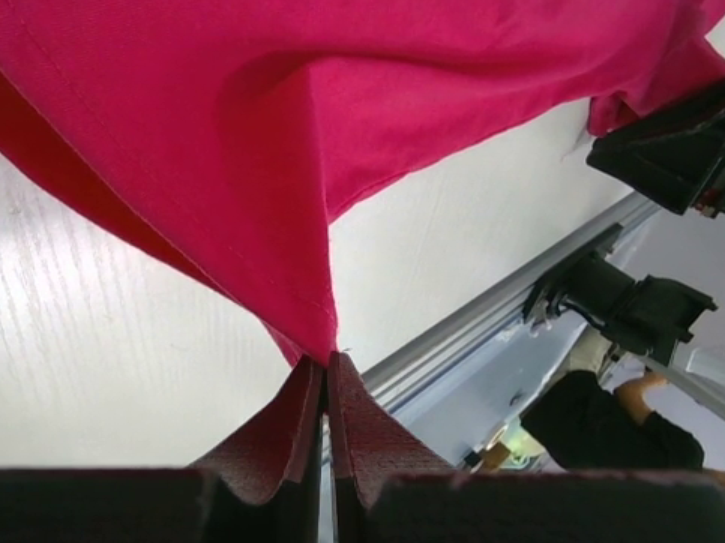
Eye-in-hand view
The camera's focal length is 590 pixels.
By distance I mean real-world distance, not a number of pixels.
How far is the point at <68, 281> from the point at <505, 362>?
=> 64.7 cm
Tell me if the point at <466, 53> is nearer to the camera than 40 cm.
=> Yes
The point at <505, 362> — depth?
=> 76.0 cm
